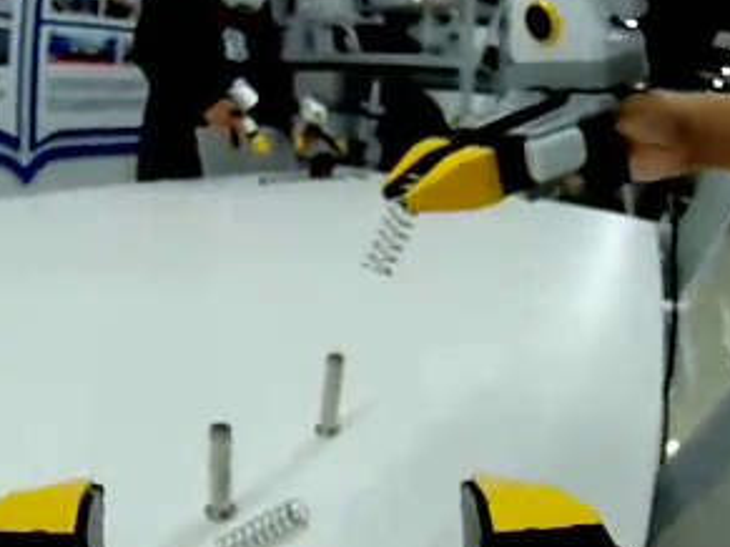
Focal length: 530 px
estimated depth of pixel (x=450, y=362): 19 in
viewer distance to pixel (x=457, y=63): 84 in
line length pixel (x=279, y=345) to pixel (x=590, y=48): 14 in
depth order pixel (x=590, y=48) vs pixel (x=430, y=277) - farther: Pixel (x=430, y=277)
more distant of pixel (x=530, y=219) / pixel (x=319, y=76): Pixel (x=319, y=76)
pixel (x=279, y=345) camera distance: 19 in
